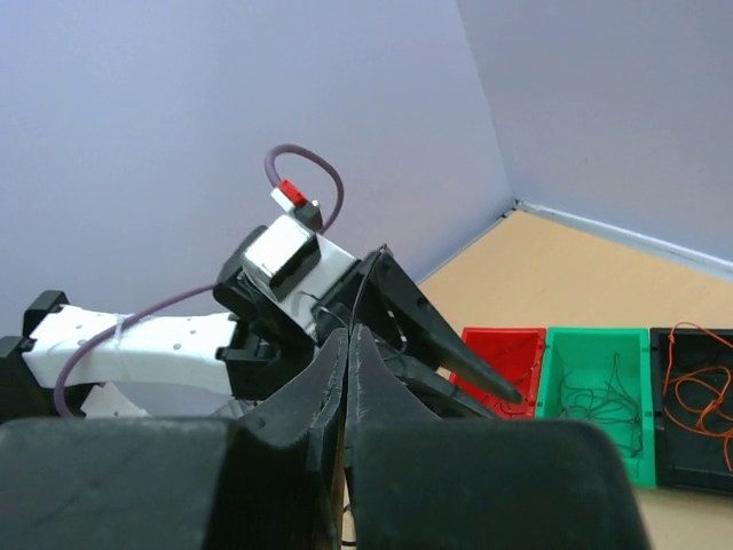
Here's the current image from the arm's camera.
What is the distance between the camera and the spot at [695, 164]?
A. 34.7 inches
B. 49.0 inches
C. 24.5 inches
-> C
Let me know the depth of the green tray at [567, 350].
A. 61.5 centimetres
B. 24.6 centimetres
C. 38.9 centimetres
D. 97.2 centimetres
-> A
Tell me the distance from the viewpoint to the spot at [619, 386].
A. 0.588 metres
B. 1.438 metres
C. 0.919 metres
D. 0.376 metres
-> A
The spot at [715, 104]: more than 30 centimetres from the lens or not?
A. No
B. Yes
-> B
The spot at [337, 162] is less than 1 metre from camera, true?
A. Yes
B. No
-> A
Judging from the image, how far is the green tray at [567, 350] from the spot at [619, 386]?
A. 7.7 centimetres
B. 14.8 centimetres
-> A
